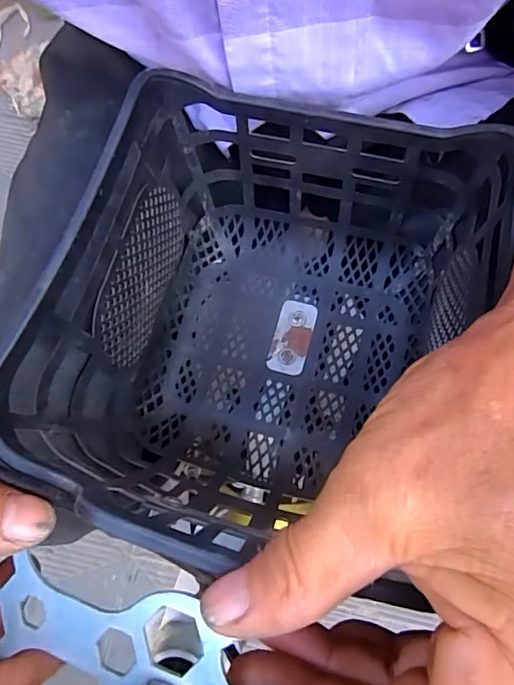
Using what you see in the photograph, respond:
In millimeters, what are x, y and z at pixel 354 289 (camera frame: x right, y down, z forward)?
(63, -34, 335)

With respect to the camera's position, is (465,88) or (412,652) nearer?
(412,652)

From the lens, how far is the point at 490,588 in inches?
3.93

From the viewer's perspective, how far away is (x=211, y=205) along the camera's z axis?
33.1 cm

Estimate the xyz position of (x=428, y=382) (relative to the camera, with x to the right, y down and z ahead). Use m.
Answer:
(0.042, 0.010, 0.128)

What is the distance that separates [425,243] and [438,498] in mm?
227

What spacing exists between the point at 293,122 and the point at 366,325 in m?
0.13

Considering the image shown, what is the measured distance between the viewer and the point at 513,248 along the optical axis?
0.20 meters

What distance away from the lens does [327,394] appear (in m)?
0.32

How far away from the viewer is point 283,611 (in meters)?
0.12

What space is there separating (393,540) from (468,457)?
0.081 ft

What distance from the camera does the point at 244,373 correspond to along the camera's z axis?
32.4 centimetres

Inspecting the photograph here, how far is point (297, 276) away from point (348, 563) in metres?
0.24

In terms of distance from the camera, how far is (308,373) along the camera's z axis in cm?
32.0

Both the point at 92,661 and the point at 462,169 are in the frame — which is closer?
the point at 92,661

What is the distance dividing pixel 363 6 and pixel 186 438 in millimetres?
240

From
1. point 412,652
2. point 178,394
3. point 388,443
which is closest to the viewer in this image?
point 388,443

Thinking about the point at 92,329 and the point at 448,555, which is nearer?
the point at 448,555

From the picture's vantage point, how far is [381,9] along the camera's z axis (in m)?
0.23

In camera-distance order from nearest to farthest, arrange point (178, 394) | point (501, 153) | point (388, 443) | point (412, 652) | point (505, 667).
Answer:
point (505, 667) → point (388, 443) → point (412, 652) → point (501, 153) → point (178, 394)

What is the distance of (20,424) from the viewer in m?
0.20

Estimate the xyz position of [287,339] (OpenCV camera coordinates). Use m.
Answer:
(0.019, -0.002, 0.327)
